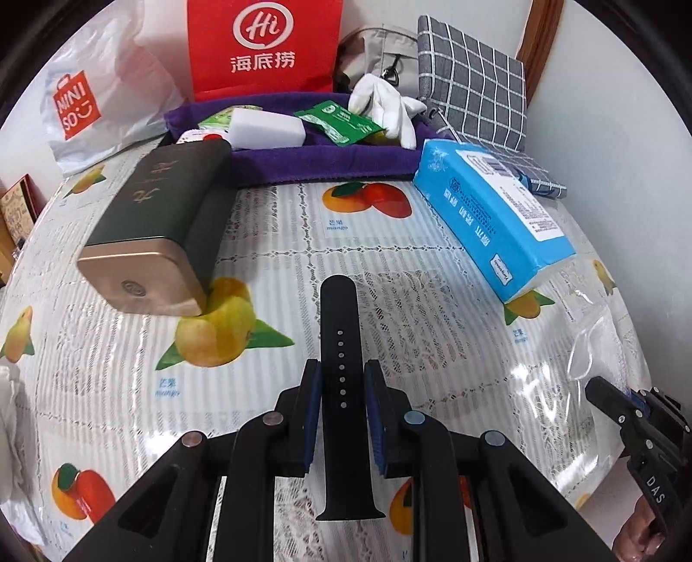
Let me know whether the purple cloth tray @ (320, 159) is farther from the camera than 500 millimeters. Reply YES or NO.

NO

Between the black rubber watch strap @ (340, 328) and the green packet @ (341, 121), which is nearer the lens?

the black rubber watch strap

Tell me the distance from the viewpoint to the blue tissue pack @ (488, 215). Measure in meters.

roughly 0.175 meters

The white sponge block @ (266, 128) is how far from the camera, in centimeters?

roughly 21.7 centimeters

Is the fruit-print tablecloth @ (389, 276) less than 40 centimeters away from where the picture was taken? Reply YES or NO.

YES

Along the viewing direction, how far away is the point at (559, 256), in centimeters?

roughly 15.4 centimeters

